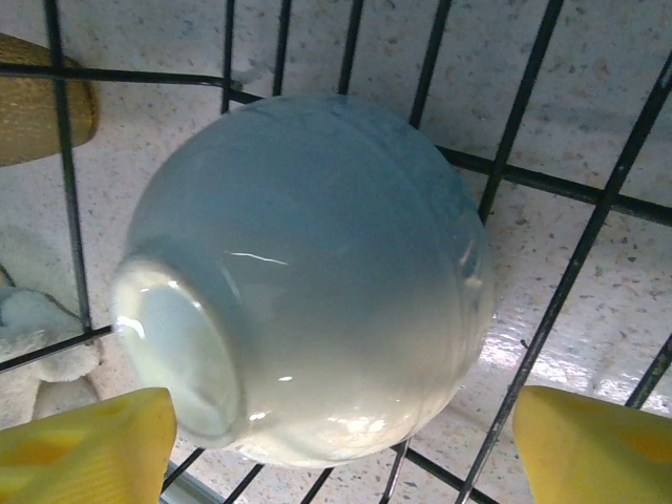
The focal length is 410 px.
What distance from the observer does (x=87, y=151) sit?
258 mm

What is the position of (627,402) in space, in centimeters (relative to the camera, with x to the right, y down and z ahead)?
(9.0, 4.6, 12.7)

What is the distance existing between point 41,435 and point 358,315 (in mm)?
60

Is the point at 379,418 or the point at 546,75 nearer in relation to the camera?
the point at 379,418

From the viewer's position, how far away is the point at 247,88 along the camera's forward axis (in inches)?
6.86

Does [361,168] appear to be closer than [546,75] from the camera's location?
Yes

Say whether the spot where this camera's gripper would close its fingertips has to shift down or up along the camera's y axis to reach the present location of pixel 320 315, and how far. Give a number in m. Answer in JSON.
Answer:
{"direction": "up", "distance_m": 0.023}

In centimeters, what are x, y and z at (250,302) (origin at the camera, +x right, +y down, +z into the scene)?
(-1.7, 0.9, 8.0)

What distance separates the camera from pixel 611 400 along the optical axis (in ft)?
0.425

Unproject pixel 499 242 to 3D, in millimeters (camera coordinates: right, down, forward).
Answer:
(53, -5, 135)

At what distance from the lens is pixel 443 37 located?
12.7cm

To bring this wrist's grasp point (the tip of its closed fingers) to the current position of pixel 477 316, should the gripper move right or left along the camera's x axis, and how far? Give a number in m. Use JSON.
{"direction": "right", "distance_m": 0.034}

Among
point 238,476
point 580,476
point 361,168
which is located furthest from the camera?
point 238,476

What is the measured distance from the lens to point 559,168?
0.393 feet

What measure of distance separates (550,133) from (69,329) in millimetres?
346

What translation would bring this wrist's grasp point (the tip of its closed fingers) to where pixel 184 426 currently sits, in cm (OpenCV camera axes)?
(-3.9, 0.7, 0.7)

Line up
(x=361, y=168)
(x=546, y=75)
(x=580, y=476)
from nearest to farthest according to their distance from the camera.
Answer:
(x=580, y=476)
(x=361, y=168)
(x=546, y=75)

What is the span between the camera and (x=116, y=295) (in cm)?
10.1

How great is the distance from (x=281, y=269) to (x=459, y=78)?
89 millimetres

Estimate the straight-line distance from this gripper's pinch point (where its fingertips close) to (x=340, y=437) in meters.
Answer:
0.006

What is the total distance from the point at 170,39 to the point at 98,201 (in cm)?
12.8

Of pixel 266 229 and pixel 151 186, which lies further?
pixel 151 186

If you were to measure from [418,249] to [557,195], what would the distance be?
0.060m

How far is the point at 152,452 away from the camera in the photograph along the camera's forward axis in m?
0.084

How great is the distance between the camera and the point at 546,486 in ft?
0.264

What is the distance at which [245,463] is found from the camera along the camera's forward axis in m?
0.258

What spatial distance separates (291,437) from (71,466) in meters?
0.042
